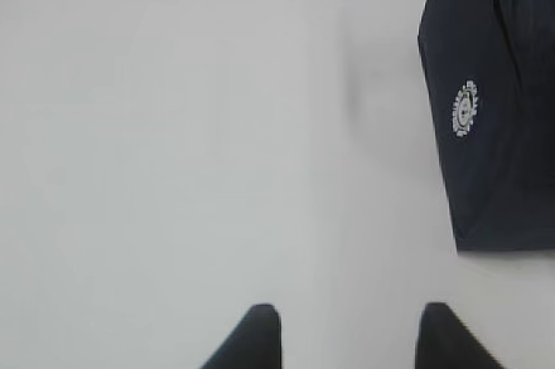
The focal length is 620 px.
> How far off is the round white logo from whoever took this picture?
38.8 centimetres
> side-to-side offset of the round white logo from fingertips
7.6 centimetres to the right
